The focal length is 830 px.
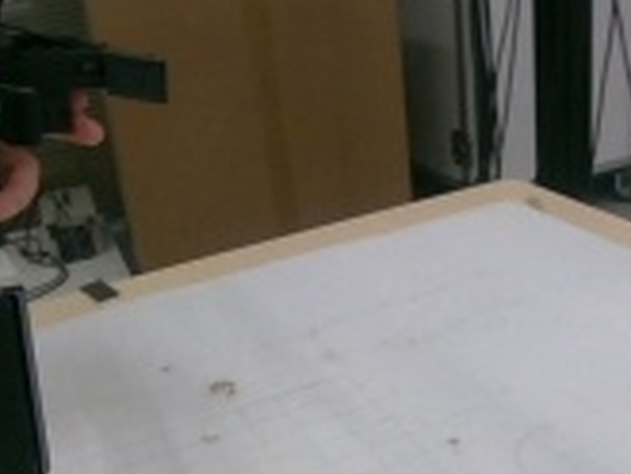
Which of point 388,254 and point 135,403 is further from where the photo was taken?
point 388,254

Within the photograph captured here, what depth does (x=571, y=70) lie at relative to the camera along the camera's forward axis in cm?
152.7

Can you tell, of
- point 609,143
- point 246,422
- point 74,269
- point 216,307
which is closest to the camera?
point 246,422

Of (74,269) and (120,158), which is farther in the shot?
(74,269)

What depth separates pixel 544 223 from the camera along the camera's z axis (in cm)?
71.7

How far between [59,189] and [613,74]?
5.611 ft

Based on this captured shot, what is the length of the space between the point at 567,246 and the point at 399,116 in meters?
1.531

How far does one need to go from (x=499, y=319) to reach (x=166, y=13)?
1520 mm

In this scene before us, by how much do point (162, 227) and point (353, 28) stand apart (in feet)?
2.204

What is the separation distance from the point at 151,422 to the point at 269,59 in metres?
1.596

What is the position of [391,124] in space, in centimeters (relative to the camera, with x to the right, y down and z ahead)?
(19.9, -28.8, 216.2)

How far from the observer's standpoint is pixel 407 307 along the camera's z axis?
0.595 metres

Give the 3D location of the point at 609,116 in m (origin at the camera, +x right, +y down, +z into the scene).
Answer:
(0.897, -0.364, 2.530)

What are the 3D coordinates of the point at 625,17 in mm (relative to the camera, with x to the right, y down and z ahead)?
(909, -642, 2449)

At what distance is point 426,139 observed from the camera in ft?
8.095

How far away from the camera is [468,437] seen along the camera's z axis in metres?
0.436

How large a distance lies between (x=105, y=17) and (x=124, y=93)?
152.6cm

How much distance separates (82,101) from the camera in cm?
46.5

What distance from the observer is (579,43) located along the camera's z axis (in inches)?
59.72

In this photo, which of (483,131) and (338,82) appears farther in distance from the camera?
(338,82)

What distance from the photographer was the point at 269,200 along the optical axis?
82.81 inches

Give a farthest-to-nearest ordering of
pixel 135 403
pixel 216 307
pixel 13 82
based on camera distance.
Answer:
1. pixel 216 307
2. pixel 135 403
3. pixel 13 82

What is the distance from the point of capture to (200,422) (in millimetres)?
488
